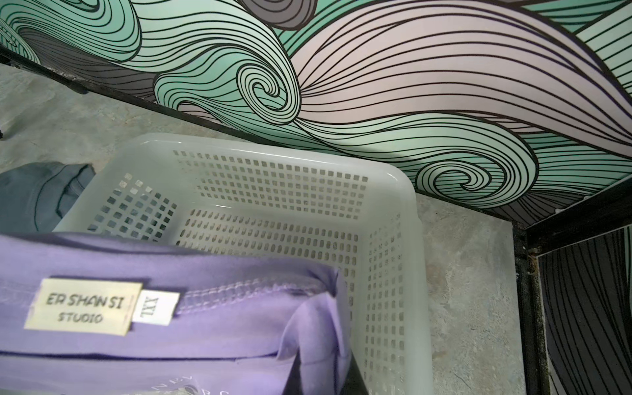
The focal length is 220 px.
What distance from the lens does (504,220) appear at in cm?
36.2

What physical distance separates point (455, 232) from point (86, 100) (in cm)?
69.1

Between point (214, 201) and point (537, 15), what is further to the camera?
point (214, 201)

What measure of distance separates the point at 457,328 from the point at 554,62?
0.957 ft

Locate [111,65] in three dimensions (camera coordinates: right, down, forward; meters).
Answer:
(-0.382, -0.224, 0.406)

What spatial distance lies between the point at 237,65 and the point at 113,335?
1.050ft

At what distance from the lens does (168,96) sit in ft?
1.386

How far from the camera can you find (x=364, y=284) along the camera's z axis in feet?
0.910

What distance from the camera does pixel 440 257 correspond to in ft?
1.079

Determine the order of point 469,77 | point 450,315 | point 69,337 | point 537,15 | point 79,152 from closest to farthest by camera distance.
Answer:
point 69,337
point 537,15
point 469,77
point 450,315
point 79,152

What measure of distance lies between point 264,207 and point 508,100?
0.310 m

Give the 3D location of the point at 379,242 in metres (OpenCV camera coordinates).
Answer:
(0.072, 0.052, 0.269)

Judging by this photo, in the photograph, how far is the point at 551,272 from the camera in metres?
0.318

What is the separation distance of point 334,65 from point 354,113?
66 mm

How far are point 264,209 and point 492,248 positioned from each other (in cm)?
34.9

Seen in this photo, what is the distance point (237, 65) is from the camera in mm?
314

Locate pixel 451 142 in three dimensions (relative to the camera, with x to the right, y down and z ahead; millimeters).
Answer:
(177, -67, 297)

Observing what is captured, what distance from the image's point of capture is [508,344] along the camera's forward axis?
290 millimetres

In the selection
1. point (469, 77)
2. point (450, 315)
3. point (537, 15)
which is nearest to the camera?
point (537, 15)

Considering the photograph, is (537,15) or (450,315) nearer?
(537,15)

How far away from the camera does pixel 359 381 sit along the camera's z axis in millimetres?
68

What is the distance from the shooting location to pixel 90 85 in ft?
1.500
